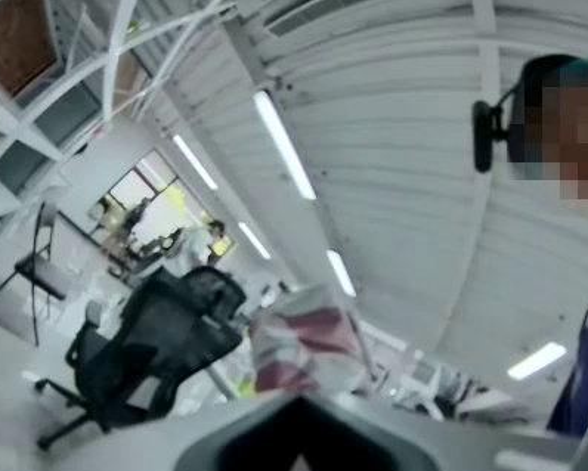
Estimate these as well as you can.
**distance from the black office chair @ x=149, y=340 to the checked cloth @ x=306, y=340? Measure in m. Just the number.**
0.80

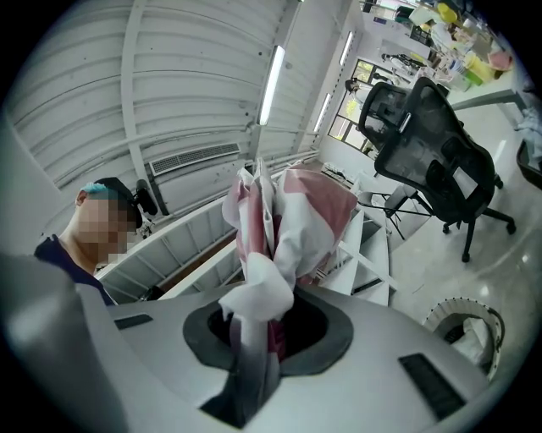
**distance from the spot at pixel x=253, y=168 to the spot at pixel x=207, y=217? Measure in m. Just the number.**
1.40

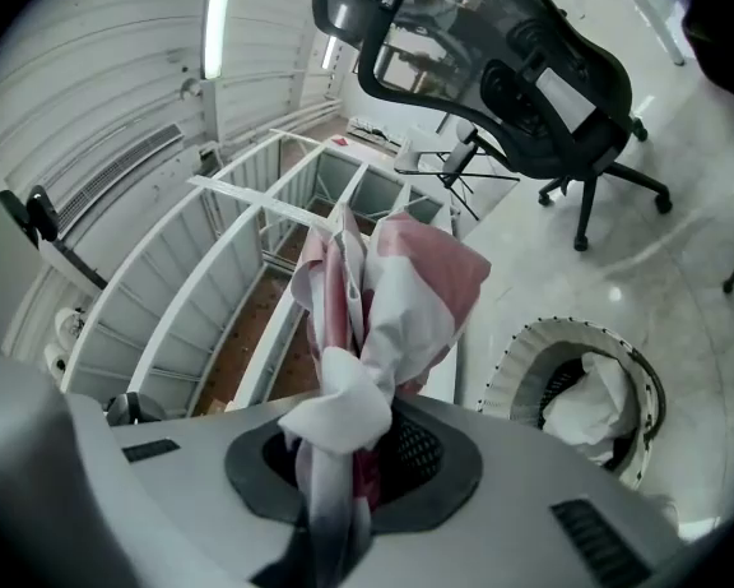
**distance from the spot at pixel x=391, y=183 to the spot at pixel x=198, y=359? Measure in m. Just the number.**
1.98

